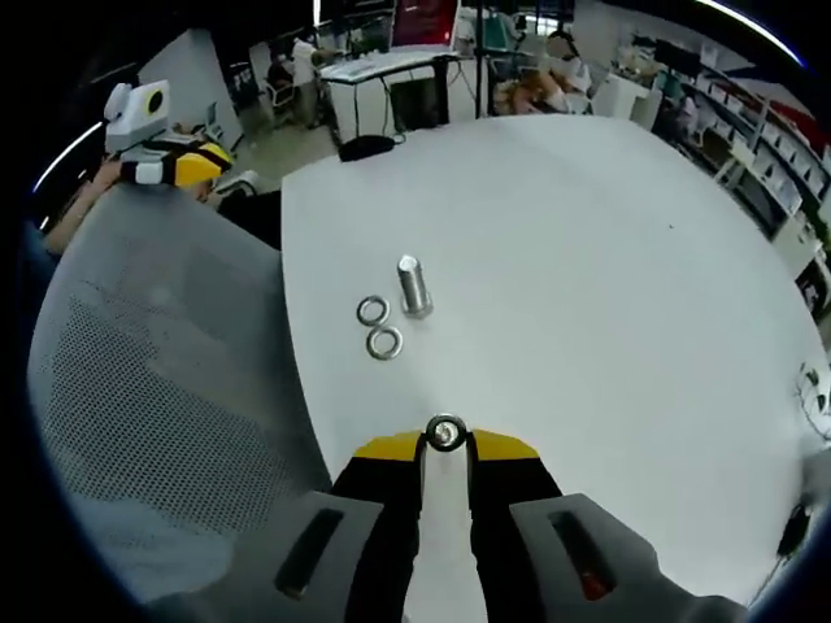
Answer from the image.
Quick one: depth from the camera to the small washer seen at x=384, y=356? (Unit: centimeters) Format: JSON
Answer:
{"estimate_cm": 25.3}
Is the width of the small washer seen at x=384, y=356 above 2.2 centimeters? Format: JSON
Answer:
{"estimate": true}
